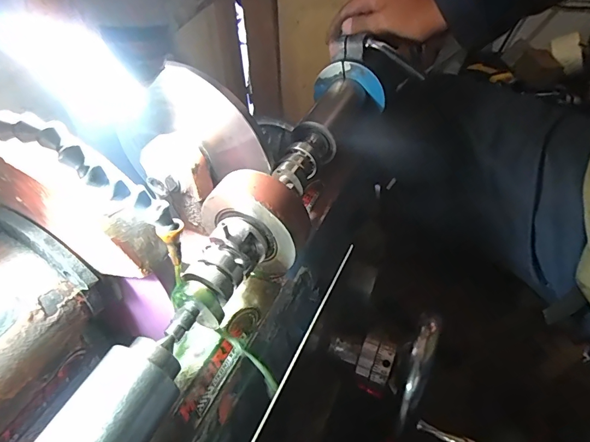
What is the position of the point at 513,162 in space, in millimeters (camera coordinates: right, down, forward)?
(270, -73, 528)

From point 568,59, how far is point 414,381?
0.890m

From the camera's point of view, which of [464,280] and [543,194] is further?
[464,280]

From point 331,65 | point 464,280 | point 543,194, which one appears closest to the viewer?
point 331,65

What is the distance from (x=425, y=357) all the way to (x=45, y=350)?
0.289 meters

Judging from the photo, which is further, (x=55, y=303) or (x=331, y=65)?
(x=331, y=65)

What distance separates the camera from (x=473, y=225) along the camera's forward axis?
2.574ft

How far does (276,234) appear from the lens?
290mm

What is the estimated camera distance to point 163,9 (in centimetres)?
98.0

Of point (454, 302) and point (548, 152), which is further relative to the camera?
point (454, 302)

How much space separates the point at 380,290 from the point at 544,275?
0.341 metres

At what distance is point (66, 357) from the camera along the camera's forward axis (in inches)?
10.59

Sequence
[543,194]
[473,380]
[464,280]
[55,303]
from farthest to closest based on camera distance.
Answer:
[473,380] > [464,280] > [543,194] > [55,303]

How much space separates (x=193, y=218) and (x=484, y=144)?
0.388 meters

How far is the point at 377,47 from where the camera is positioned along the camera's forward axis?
0.432 meters

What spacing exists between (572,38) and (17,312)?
1102 mm

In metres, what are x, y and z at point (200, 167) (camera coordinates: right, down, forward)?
(-0.087, -0.048, 0.358)

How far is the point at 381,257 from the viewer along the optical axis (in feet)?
2.730

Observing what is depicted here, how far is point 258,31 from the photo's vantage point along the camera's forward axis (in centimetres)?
134.8

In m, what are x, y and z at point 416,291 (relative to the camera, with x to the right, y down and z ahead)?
(0.233, 0.138, 0.808)

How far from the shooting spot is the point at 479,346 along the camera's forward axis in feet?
2.649

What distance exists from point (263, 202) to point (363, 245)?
0.587m

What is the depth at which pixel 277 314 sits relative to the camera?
0.319 m
